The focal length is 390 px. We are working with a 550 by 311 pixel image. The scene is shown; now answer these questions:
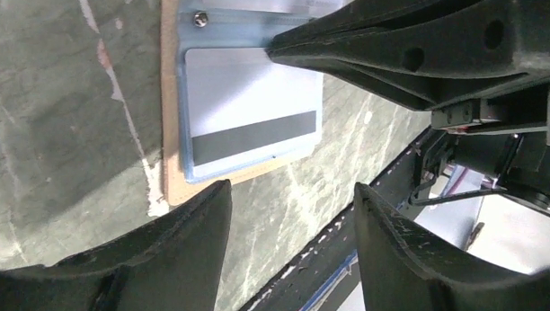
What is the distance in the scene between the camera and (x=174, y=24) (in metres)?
0.15

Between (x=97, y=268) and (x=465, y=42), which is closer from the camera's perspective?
(x=97, y=268)

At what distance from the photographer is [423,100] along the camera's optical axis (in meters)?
0.18

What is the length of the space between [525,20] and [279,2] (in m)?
0.10

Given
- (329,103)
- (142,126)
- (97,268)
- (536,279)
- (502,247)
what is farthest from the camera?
(502,247)

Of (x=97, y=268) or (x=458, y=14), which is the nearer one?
(x=97, y=268)

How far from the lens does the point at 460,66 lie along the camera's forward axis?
0.11m

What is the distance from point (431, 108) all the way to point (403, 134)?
0.19 m

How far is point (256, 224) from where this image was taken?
0.789 ft

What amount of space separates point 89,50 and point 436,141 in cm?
36.6

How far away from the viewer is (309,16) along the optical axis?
18.9 centimetres

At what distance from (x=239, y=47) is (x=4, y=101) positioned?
88 mm

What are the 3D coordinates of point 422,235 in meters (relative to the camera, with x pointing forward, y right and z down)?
(0.090, 0.035, 0.019)

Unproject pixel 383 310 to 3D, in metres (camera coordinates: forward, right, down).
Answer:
(0.093, 0.026, 0.037)

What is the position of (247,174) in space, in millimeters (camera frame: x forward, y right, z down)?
(216, -14, 10)

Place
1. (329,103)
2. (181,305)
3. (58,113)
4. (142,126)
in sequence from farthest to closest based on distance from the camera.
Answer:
(329,103) > (142,126) > (58,113) > (181,305)

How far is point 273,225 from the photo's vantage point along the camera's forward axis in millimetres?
254

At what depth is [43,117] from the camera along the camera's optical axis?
13.2 centimetres

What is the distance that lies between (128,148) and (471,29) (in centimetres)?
13.0

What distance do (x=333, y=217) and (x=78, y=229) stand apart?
20.3cm

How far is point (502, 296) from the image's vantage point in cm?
4.1

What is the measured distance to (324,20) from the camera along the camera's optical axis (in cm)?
15.9
